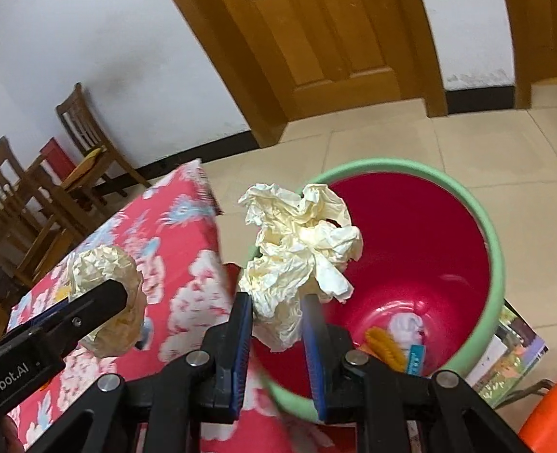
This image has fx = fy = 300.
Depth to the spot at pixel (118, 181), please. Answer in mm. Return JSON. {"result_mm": 2108}
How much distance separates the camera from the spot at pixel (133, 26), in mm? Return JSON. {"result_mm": 1135}
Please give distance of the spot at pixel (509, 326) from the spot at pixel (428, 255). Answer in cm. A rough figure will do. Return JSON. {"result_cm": 19}
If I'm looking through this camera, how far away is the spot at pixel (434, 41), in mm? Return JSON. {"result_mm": 885}
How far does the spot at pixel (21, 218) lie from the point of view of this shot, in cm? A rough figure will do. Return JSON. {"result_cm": 93}
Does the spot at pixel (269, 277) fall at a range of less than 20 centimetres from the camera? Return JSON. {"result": true}
